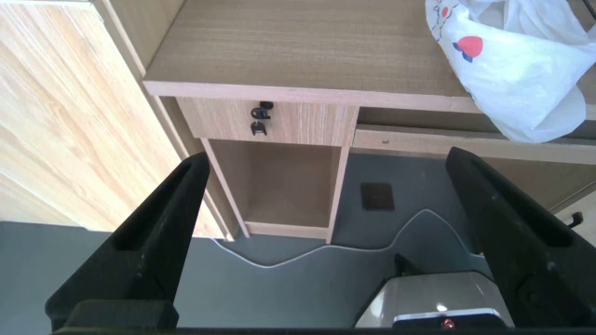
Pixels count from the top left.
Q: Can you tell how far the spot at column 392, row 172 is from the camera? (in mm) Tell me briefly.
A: 1180 millimetres.
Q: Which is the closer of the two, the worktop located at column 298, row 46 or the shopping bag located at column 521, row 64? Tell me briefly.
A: The shopping bag is closer.
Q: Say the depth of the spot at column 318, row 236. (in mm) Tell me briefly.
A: I'd estimate 1022 millimetres.
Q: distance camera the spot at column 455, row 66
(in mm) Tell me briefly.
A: About 375 millimetres.
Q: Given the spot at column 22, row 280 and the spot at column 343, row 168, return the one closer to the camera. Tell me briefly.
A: The spot at column 343, row 168.
